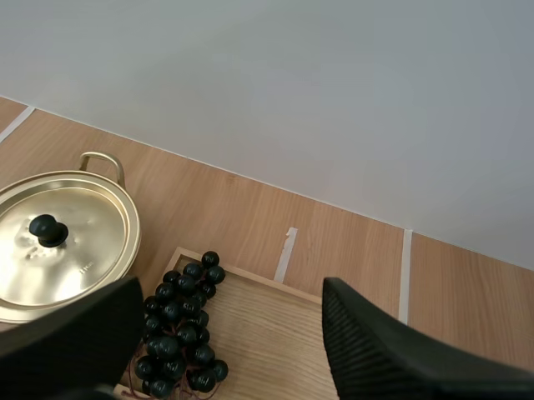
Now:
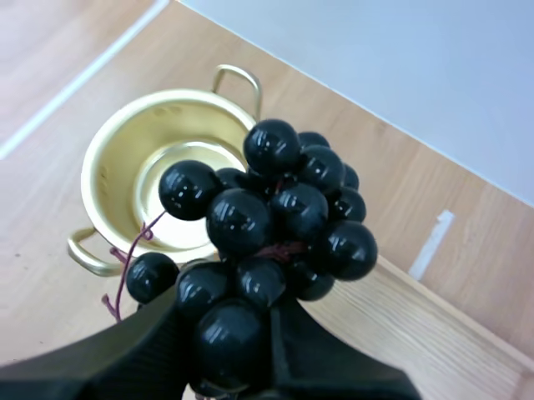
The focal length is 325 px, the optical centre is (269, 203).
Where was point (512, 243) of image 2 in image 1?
[341, 238]
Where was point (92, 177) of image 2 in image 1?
out of view
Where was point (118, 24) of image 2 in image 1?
out of view
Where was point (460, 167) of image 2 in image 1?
[294, 195]
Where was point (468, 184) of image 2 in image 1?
[302, 205]
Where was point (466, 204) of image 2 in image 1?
[304, 219]
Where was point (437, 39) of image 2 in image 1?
[239, 111]
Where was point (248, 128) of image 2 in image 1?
[116, 196]
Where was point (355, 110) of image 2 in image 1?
[209, 169]
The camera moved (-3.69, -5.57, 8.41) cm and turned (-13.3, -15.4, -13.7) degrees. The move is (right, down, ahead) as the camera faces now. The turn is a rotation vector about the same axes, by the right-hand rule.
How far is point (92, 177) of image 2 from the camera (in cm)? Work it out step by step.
In image 1: out of view, so can't triangulate
Depth ≈ 28.1 cm
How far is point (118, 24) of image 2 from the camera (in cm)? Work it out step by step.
In image 1: out of view, so can't triangulate
Depth ≈ 42.9 cm
